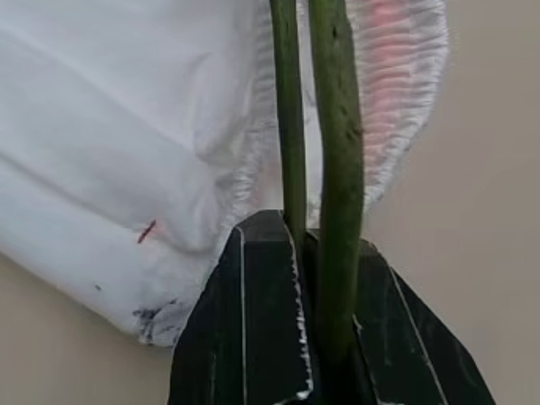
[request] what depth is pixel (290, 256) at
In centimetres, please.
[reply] 7.4 cm
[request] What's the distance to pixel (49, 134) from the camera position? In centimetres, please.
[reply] 16.7 cm
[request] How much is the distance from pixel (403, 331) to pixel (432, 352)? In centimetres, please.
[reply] 0.4 cm
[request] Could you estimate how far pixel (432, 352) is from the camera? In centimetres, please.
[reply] 6.5 cm
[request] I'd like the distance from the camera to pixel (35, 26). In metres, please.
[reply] 0.178 m
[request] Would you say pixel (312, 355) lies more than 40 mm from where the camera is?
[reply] yes
